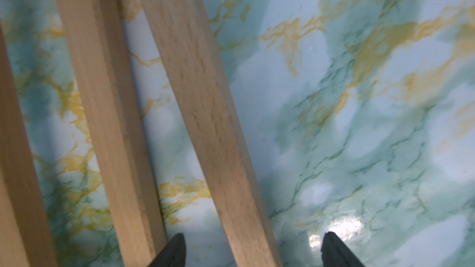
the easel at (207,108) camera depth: 74 mm
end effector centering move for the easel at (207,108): 16 mm to the left, then 61 mm up
